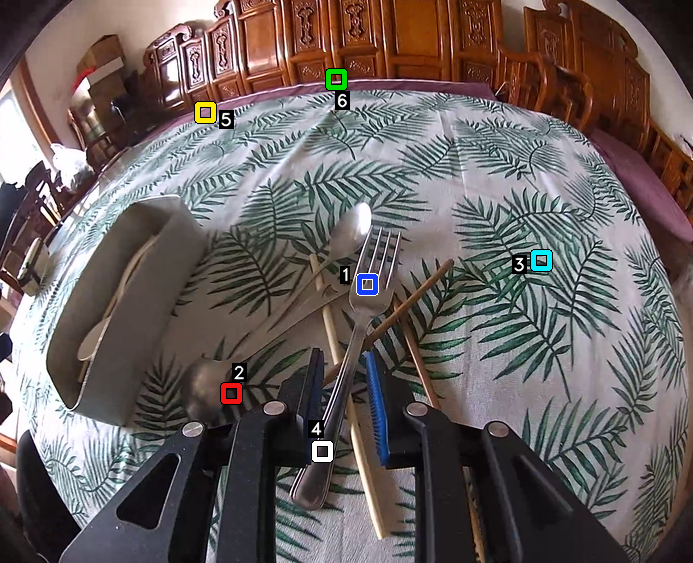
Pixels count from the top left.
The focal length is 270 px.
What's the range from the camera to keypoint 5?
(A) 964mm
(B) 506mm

(A)

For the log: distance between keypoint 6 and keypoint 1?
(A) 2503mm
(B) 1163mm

(B)

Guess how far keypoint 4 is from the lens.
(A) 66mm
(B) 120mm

(B)

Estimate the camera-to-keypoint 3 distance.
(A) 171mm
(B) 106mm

(A)

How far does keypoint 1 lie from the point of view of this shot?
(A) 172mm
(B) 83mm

(A)

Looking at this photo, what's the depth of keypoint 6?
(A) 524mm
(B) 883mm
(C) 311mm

(B)

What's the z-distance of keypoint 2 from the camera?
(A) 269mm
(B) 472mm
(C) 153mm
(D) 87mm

(C)

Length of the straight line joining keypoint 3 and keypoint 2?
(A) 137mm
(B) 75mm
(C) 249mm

(C)

